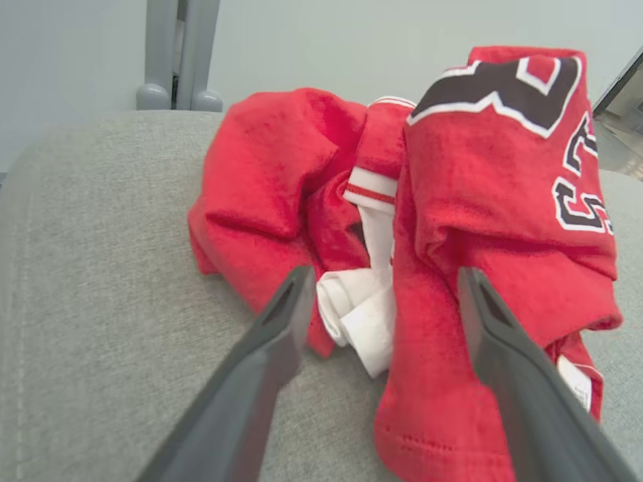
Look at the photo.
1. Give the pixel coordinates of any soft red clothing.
(492,204)
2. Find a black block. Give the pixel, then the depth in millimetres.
No black block visible
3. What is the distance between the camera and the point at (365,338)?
146 millimeters
